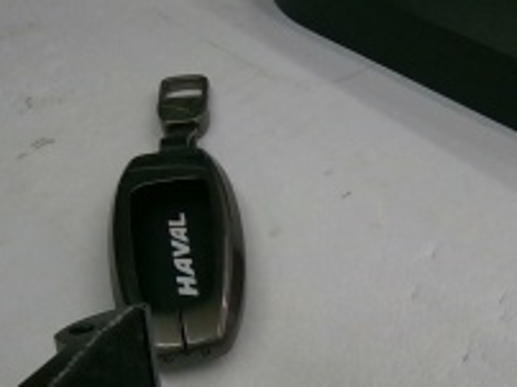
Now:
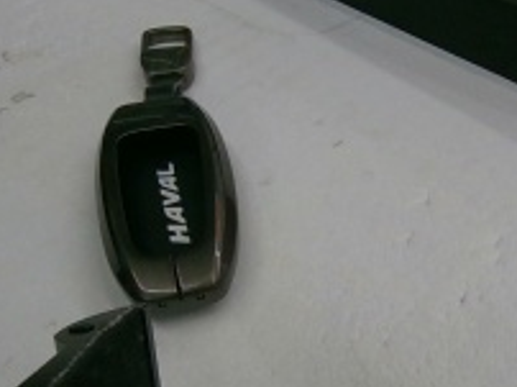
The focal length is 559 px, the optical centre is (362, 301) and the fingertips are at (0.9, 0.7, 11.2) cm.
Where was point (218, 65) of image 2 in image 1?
[232, 113]
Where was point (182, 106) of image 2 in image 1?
[196, 157]
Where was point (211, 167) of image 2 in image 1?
[221, 220]
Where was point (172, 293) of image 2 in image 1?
[178, 347]
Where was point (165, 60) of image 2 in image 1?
[182, 108]
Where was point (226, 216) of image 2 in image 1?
[234, 268]
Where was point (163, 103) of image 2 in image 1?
[177, 154]
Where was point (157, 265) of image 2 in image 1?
[164, 319]
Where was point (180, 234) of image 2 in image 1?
[188, 286]
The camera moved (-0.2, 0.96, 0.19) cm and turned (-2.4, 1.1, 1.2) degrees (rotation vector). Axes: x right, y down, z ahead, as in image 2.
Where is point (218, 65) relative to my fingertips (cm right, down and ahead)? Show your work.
Match in image 1: (232, 113)
Lens distortion: small
Corrected for the turn = (232, 113) rotated by (2.4, -1.1, -1.2) degrees = (214, 89)
Parallax in y = 89 - 65 = 24 px
Pixels from centre = 89 - 301 = -212 px
Depth = (focal length * move down - pixels from centre * move ahead) / parallax = (559 * 0.96 - (-212) * 0.19) / 24 = (536.64 - (-40.28)) / 24 = 576.92 / 24 = 24.0 cm
Right of the camera = (x - centre x) * depth / focal length = (218 - 362) * 24.0 / 559 = -6.2 cm
Down from the camera = (y - centre y) * depth / focal length = (65 - 301) * 24.0 / 559 = -10.1 cm
Offset = (right, down, depth) - fingertips = (-6.2, -10.1, 24.0) - (0.9, 0.7, 11.2) = (-7.1, -10.8, 12.8) cm
If I closed now, would that point be between the fingertips? no
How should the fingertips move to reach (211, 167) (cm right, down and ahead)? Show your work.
Match in image 1: (221, 220)
Lens distortion: small
Corrected for the turn = (221, 220) rotated by (2.4, -1.1, -1.2) degrees = (207, 199)
Parallax in y = 199 - 167 = 32 px
Pixels from centre = 199 - 301 = -102 px
Depth = (focal length * move down - pixels from centre * move ahead) / parallax = (559 * 0.96 - (-102) * 0.19) / 32 = (536.64 - (-19.38)) / 32 = 556.02 / 32 = 17.4 cm
Right of the camera = (x - centre x) * depth / focal length = (211 - 362) * 17.4 / 559 = -4.7 cm
Down from the camera = (y - centre y) * depth / focal length = (167 - 301) * 17.4 / 559 = -4.2 cm
Offset = (right, down, depth) - fingertips = (-4.7, -4.2, 17.4) - (0.9, 0.7, 11.2) = (-5.6, -4.9, 6.2) cm
If I closed now, would that point be between the fingertips? no
